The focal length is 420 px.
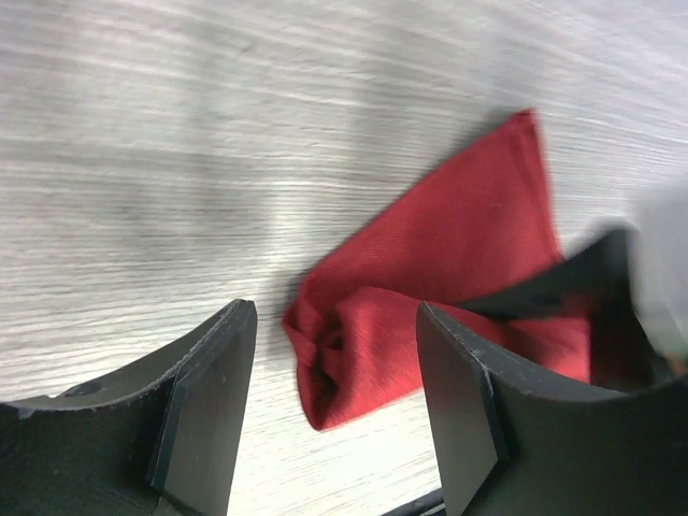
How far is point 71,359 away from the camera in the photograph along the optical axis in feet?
0.513

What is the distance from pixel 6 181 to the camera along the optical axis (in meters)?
0.132

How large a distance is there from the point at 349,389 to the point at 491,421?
0.361 feet

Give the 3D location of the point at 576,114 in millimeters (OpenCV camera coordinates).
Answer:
(156, -98, 281)

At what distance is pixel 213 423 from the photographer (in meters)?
0.098

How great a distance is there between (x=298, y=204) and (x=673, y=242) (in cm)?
13.5

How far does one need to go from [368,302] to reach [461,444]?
103 mm

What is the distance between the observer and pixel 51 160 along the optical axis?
137 mm

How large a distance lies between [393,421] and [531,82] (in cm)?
22.5

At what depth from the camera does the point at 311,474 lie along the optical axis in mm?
241

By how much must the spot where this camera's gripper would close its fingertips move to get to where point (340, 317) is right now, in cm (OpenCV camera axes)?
(0.1, 0.8, 4.2)

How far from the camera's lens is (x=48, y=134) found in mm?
135

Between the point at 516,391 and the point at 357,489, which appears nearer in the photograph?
the point at 516,391

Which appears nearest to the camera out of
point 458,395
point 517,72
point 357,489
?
point 458,395

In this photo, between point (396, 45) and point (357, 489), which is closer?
point (396, 45)

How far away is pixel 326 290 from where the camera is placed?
0.677 feet

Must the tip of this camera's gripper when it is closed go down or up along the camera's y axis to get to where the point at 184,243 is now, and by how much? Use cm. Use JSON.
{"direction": "up", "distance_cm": 2.5}

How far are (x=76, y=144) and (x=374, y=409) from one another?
0.155 m

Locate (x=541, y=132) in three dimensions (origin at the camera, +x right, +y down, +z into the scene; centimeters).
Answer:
(12.4, -8.1, 26.6)

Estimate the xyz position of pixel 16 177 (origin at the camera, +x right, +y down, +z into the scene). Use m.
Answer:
(-0.105, -0.026, 0.133)

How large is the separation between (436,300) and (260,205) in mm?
120

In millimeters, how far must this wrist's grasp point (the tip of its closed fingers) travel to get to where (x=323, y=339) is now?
55

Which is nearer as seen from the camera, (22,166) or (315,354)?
(22,166)

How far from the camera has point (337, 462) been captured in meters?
0.250

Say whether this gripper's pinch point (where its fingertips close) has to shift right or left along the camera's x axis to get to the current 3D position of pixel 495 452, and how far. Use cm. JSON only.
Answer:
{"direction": "right", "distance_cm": 3.0}

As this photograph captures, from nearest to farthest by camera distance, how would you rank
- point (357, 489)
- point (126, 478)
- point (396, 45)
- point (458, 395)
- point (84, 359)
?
point (126, 478) → point (458, 395) → point (84, 359) → point (396, 45) → point (357, 489)

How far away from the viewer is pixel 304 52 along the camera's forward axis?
0.172 metres
